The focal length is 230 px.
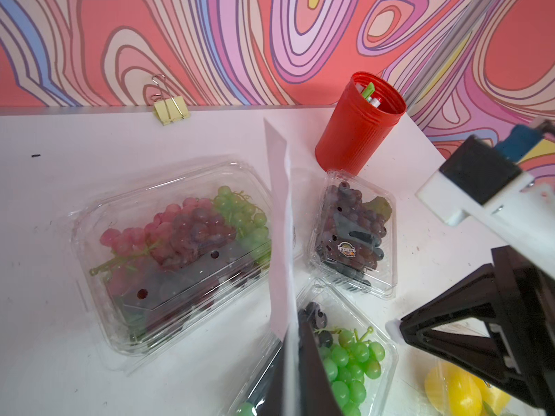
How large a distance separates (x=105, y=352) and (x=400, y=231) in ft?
1.53

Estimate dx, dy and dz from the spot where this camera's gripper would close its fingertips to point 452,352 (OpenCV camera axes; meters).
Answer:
(0.123, 0.053, 0.070)

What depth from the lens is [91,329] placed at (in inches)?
10.08

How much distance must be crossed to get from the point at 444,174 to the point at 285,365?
139 millimetres

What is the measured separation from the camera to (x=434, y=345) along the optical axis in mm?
175

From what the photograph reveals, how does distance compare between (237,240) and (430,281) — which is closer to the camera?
(237,240)

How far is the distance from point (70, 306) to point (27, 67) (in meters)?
0.31

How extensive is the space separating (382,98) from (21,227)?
542 millimetres

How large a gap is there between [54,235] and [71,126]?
17.0 cm

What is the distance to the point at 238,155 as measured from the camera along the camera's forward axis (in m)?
0.43

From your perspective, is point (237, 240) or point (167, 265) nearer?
point (167, 265)

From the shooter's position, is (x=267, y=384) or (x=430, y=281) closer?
(x=267, y=384)

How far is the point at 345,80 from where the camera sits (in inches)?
23.16

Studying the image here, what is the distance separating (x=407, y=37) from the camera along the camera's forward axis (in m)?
0.56

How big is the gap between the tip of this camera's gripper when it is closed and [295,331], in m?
0.01

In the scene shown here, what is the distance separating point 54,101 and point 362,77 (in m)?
0.50

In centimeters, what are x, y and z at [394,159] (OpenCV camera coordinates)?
(29.2, -11.2, 55.6)

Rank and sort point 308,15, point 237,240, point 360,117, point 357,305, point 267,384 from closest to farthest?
point 267,384 → point 237,240 → point 357,305 → point 360,117 → point 308,15

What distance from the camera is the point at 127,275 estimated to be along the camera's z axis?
0.25 m

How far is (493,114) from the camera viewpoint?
1.833ft

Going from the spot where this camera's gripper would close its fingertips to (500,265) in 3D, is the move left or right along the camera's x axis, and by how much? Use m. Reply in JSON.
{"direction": "right", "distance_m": 0.149}

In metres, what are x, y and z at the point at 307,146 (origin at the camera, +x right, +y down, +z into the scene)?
(0.068, -0.125, 0.496)

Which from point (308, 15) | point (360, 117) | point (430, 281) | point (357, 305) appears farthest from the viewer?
point (308, 15)

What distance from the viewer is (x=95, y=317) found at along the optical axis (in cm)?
26.1

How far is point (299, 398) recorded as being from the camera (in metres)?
0.06

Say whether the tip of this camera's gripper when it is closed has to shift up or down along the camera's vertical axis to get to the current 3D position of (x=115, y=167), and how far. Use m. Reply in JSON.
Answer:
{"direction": "up", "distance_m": 0.103}

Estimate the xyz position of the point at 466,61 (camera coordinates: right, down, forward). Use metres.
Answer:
(0.520, -0.378, 0.590)
